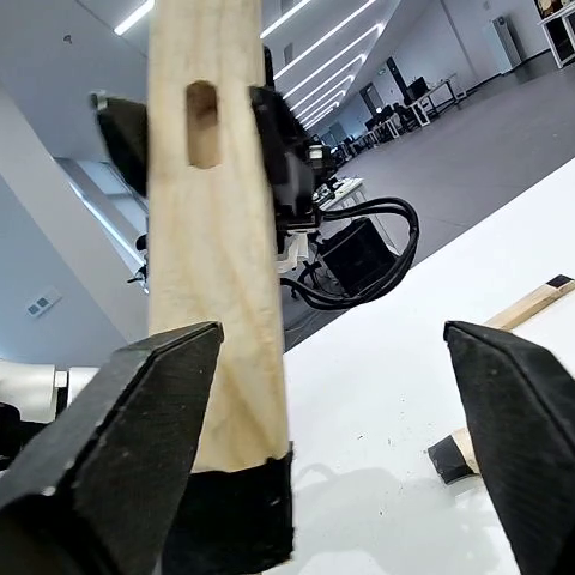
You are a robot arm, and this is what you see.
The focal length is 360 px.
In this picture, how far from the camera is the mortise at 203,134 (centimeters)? About 16.6 centimeters.
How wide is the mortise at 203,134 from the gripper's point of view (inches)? Just about 0.5 inches.
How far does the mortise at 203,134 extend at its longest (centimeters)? Roughly 4.2 centimeters.
